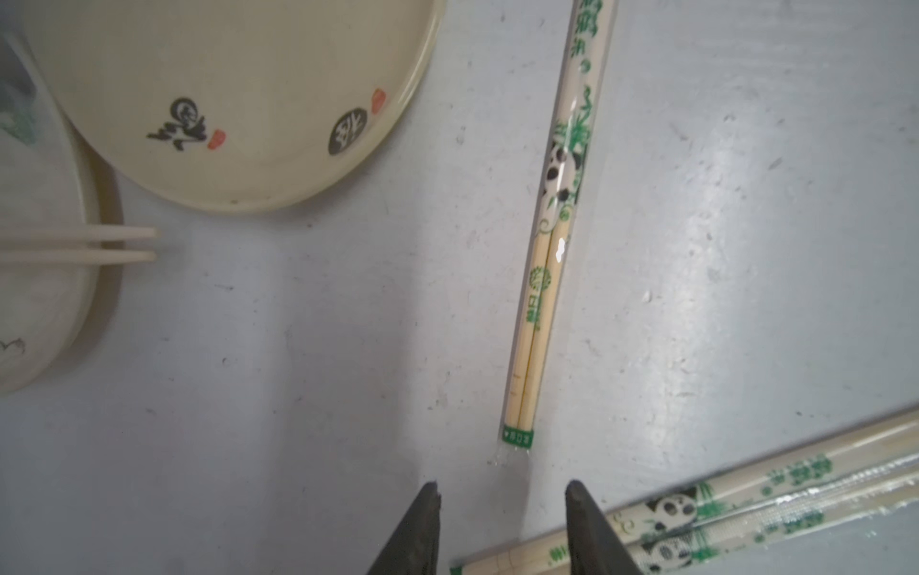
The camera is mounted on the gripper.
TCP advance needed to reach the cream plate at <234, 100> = 7.8 cm
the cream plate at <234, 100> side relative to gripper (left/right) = left
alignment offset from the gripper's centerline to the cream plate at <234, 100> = 9.5 cm left, then 9.9 cm up
